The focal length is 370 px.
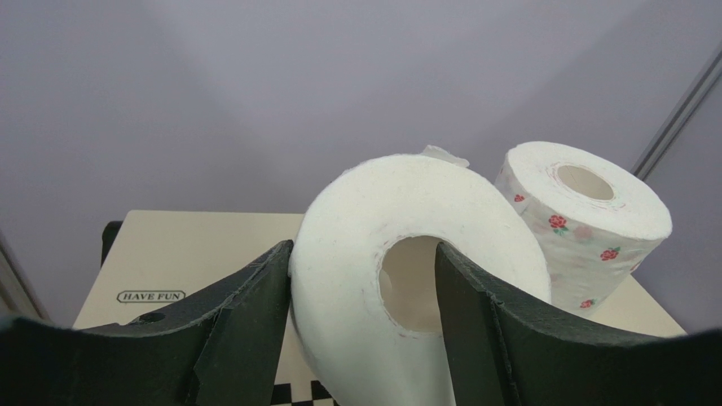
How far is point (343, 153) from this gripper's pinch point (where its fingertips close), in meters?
0.414

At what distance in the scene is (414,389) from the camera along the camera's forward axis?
0.415ft

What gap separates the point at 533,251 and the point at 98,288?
27.7 centimetres

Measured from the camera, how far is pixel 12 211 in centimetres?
43.2

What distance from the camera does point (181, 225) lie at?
1.021 ft

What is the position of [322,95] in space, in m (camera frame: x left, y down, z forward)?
(0.058, -0.147, 0.485)

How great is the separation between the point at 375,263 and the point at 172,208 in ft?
1.500

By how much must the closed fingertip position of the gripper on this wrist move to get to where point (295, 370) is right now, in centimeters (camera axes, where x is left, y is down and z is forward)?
(4.3, 8.4, 8.0)

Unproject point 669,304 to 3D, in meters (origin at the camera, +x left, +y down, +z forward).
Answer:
(-0.719, 0.233, 0.857)

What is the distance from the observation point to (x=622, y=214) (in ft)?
0.746

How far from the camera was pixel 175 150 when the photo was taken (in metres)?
0.458

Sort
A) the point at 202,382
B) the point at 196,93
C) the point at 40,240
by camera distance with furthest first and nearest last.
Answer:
1. the point at 40,240
2. the point at 196,93
3. the point at 202,382

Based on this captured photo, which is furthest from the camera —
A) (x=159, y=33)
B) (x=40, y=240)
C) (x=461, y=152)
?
(x=461, y=152)

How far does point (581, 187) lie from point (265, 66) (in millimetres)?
363

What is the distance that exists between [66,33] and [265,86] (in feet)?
0.642

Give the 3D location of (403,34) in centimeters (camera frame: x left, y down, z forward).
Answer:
(-4.9, -22.5, 47.5)

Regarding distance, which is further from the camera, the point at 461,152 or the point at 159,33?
the point at 461,152

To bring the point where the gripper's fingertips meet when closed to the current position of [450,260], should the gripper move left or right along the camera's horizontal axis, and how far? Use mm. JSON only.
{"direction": "right", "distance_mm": 29}

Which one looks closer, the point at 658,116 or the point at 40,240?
the point at 40,240

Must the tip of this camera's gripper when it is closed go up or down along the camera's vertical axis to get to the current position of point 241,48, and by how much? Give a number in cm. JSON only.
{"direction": "up", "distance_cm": 20.0}

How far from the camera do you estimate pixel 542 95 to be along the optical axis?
2.065ft

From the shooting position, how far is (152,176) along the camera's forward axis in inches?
18.36

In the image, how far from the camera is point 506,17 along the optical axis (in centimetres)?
51.5

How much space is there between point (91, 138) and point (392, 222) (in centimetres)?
43.5

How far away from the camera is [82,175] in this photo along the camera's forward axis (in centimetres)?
43.6

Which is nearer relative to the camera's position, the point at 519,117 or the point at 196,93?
the point at 196,93

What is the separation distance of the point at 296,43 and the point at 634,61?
621mm
